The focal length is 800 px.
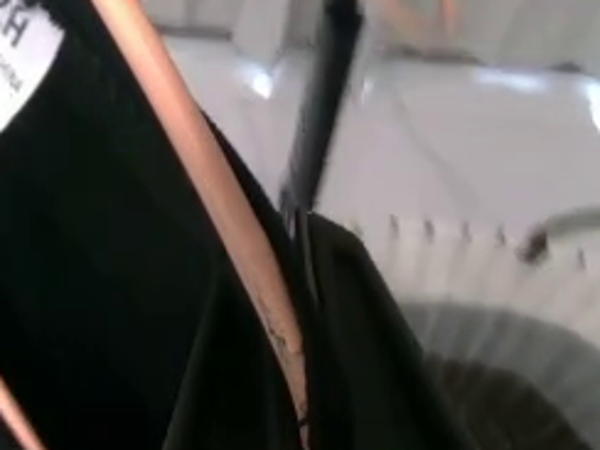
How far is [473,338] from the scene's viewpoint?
3.142 feet

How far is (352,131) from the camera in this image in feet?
4.570

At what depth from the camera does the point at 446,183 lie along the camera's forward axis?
1366 millimetres

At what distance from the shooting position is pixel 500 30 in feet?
4.650

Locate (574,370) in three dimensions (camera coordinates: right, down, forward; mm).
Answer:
(309, 166, 934)

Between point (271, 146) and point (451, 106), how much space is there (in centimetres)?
33.3

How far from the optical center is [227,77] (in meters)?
1.409

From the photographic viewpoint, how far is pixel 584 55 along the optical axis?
57.74 inches

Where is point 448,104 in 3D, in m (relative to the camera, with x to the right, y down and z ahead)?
(0.256, -0.210, 1.447)

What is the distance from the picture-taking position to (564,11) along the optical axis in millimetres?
1372

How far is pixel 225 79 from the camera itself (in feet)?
4.611

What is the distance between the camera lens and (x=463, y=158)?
139.7cm

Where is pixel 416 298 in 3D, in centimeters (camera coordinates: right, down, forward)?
(12.5, 8.2, 89.2)
